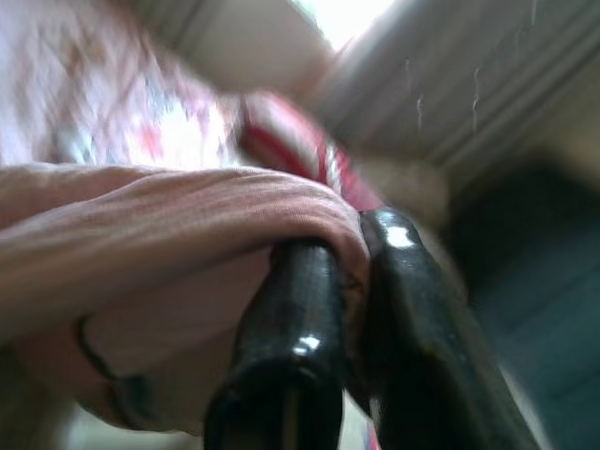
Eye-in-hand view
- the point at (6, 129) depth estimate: 0.615 metres
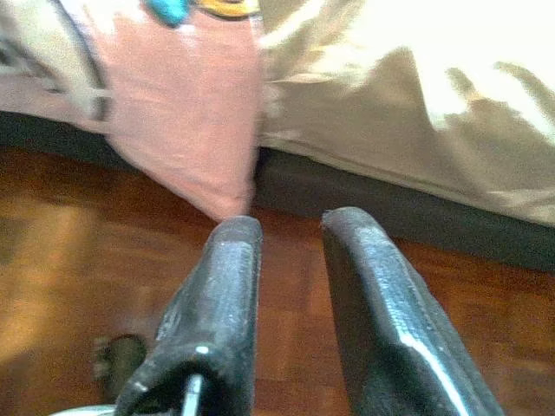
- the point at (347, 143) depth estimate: 0.430 metres
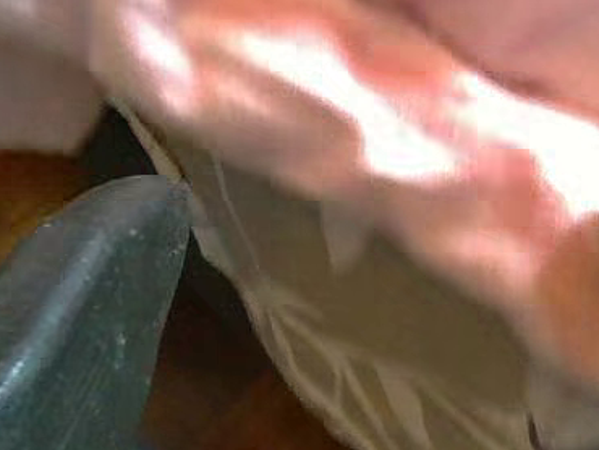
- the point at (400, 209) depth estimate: 0.106 metres
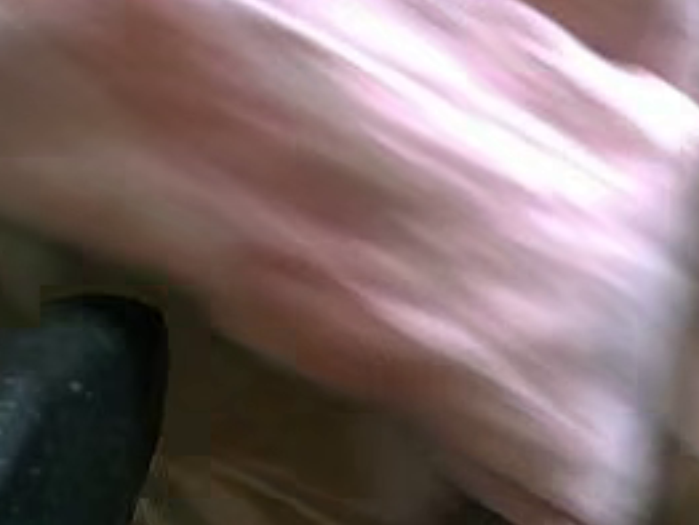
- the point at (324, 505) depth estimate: 0.200 metres
